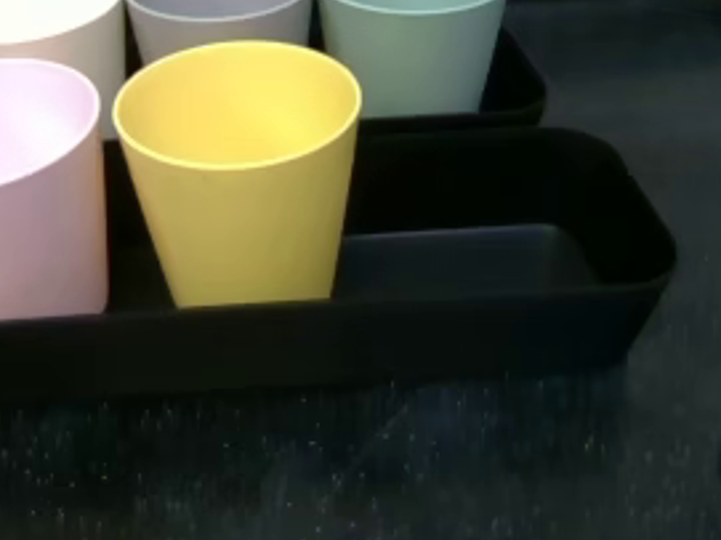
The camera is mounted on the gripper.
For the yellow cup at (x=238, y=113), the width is 6.3 centimeters.
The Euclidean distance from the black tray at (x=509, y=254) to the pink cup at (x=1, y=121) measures 18.9 centimeters.
